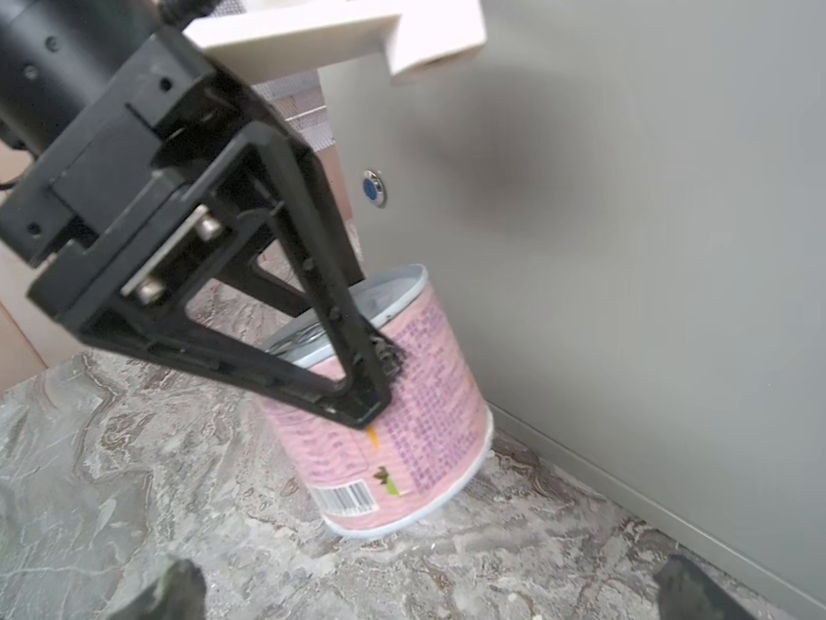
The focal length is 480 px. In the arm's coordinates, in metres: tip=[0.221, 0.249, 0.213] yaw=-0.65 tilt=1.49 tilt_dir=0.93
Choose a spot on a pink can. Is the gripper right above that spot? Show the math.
Pink can: at (405, 424)
Spot straight below the gripper: below the image
Gap right in the image ≈ -0.008 m
Gap up in the image ≈ 0.058 m
Image right, in the arm's axes = (cos(yaw), sin(yaw)) = (cos(-0.65), sin(-0.65)) = (0.796, -0.605)
Image up, in the arm's axes = (-sin(yaw), cos(yaw)) = (0.605, 0.796)
Move = gap right · image right + gap up · image up = -0.008 · (0.796, -0.605) + 0.058 · (0.605, 0.796) = (0.029, 0.051) m
Target = tip + move = (0.221, 0.249) + (0.029, 0.051) = (0.250, 0.300) m
Distance to move = √(0.029² + 0.051²) = 0.059 m
Lined up (within 0.02 m)? 0.059 ≥ 0.02, so no
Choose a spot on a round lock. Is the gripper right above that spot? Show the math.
Round lock: at (375, 190)
Spot straight below the gripper: below the image
Gap right in the image ≈ -0.038 m
Gap up in the image ≈ 0.298 m
Image right, in the arm's axes = (cos(yaw), sin(yaw)) = (cos(-0.65), sin(-0.65)) = (0.796, -0.605)
Image up, in the arm's axes = (-sin(yaw), cos(yaw)) = (0.605, 0.796)
Move = gap right · image right + gap up · image up = -0.038 · (0.796, -0.605) + 0.298 · (0.605, 0.796) = (0.150, 0.260) m
Target = tip + move = (0.221, 0.249) + (0.150, 0.260) = (0.371, 0.509) m
Distance to move = √(0.150² + 0.260²) = 0.300 m
Lined up (within 0.02 m)? 0.300 ≥ 0.02, so no
